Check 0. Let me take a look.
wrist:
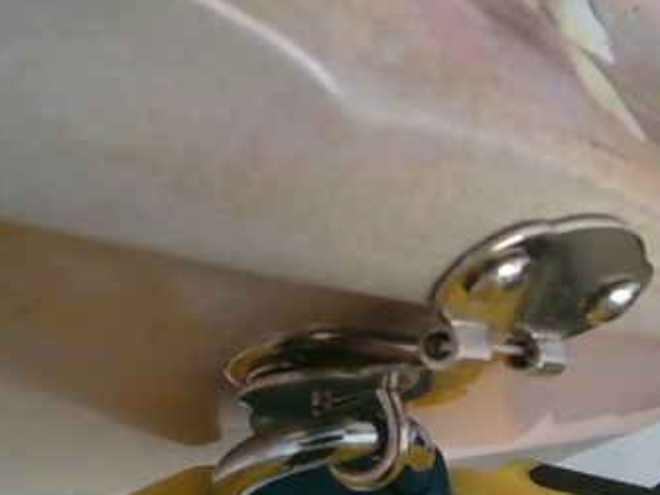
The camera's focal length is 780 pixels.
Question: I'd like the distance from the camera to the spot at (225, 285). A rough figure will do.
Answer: 6 cm

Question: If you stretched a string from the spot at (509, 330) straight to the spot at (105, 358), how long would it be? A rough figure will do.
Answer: 4 cm

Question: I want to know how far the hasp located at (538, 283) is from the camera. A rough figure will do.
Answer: 6 cm

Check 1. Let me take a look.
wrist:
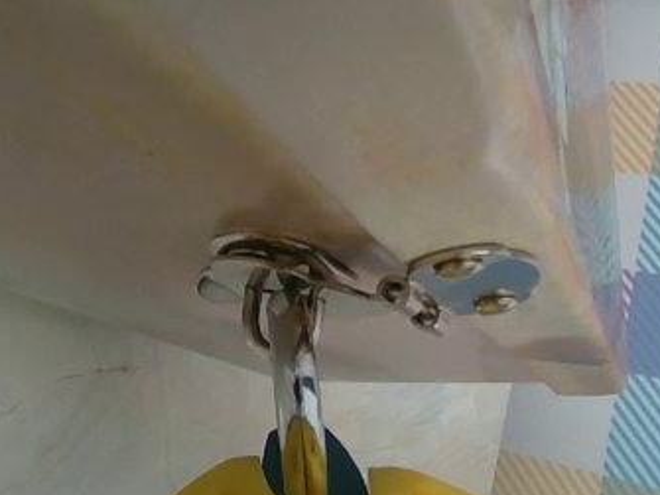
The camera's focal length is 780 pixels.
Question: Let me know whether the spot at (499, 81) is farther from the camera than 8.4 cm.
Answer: No

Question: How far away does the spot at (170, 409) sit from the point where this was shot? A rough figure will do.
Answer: 22 cm

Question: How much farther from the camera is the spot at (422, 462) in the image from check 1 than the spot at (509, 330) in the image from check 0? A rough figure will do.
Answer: 38 cm

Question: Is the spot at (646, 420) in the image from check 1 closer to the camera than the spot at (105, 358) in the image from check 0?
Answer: No

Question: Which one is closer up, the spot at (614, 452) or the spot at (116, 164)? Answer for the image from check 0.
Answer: The spot at (116, 164)

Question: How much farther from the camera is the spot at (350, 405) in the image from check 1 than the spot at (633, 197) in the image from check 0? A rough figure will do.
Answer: 27 cm

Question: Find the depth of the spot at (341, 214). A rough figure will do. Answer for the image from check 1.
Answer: 8 cm

